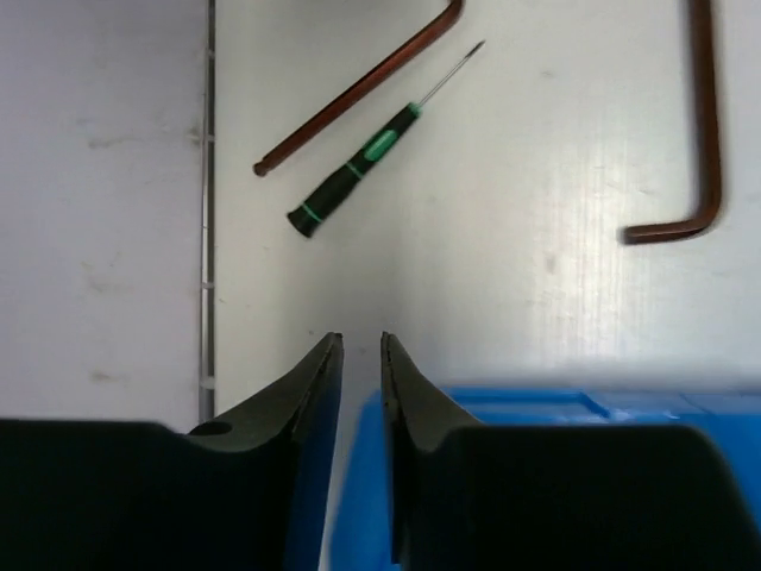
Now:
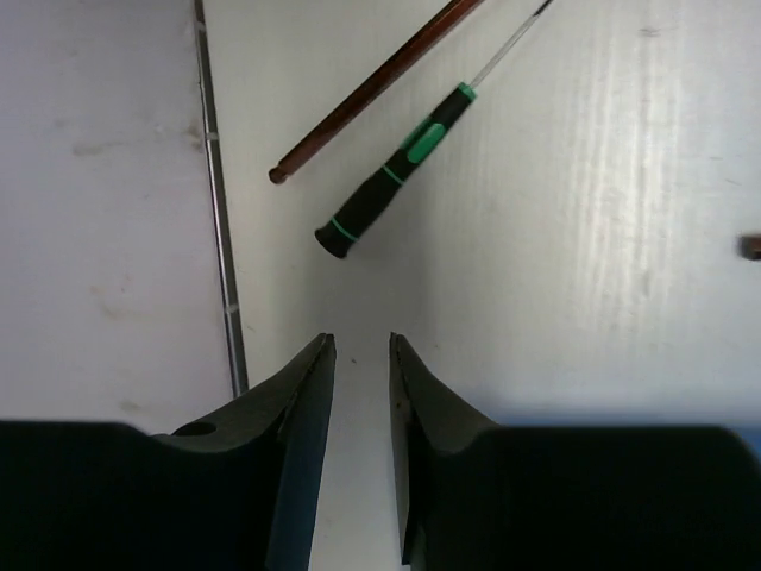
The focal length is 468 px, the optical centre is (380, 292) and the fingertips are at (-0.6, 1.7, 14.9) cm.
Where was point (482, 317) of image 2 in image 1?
[422, 292]
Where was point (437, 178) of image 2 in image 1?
[388, 175]
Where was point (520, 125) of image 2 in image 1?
[454, 139]
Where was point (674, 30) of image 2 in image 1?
[566, 74]
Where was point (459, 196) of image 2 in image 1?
[406, 191]
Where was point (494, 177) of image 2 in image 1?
[433, 178]
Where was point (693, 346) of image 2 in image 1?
[591, 319]
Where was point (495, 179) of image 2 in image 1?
[434, 179]
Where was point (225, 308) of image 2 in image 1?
[201, 284]
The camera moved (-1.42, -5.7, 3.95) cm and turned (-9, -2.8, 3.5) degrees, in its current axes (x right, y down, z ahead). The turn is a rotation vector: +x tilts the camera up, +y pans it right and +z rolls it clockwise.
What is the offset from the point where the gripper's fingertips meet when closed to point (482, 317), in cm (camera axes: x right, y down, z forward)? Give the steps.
Match in image 1: (422, 292)
Lens distortion: small
With the camera's turn undone = (422, 292) rotated by (9, 2.8, -3.5) degrees = (444, 214)
Parallax in y = 214 - 317 = -103 px
Pixels from centre = 214 - 292 = -78 px
Depth = (focal length · move down - pixels from centre · move ahead) / parallax = (468 · (-5.7) - (-78) · 3.95) / (-103) = (-2667.6 - (-308.1)) / (-103) = -2359.5 / (-103) = 22.9 cm
Right of the camera = (x - centre x) · depth / focal length = (482 - 380) · 22.9 / 468 = 5.0 cm
Down from the camera = (y - centre y) · depth / focal length = (317 - 292) · 22.9 / 468 = 1.2 cm
Offset = (right, down, depth) - fingertips = (5.0, 1.2, 22.9) - (-0.6, 1.7, 14.9) = (5.6, -0.5, 8.0) cm
Between the fingers? no
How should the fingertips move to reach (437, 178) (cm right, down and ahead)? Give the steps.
Match in image 1: (388, 175)
Lens distortion: small
With the camera's turn undone = (388, 175) rotated by (9, 2.8, -3.5) degrees = (402, 92)
Parallax in y = 92 - 178 = -86 px
Pixels from centre = 92 - 292 = -200 px
Depth = (focal length · move down - pixels from centre · move ahead) / parallax = (468 · (-5.7) - (-200) · 3.95) / (-86) = (-2667.6 - (-790)) / (-86) = -1877.6 / (-86) = 21.8 cm
Right of the camera = (x - centre x) · depth / focal length = (437 - 380) · 21.8 / 468 = 2.7 cm
Down from the camera = (y - centre y) · depth / focal length = (178 - 292) · 21.8 / 468 = -5.3 cm
Offset = (right, down, depth) - fingertips = (2.7, -5.3, 21.8) - (-0.6, 1.7, 14.9) = (3.3, -7.0, 6.9) cm
Between the fingers? no
